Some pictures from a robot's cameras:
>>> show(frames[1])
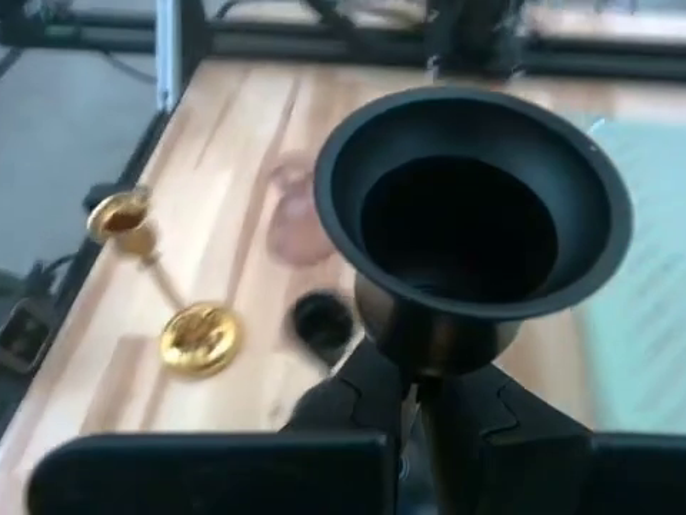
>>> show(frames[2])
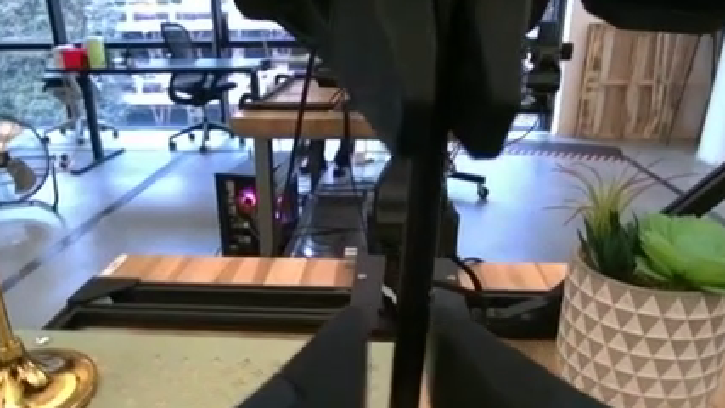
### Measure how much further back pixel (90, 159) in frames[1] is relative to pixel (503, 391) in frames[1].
1.701 metres

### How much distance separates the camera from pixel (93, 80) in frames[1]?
2.073 metres

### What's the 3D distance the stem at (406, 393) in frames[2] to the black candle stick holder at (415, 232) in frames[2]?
0.035 metres

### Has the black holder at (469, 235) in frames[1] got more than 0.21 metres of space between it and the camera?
no

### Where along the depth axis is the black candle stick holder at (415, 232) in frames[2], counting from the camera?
0.090 metres

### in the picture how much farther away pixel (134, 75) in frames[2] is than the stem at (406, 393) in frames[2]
4.168 metres

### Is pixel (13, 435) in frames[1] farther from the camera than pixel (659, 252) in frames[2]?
no

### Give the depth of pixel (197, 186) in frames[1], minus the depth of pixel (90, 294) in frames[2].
-0.126 metres

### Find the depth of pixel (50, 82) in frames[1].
2.074 metres

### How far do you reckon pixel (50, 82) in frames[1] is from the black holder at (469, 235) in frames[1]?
2.489 metres

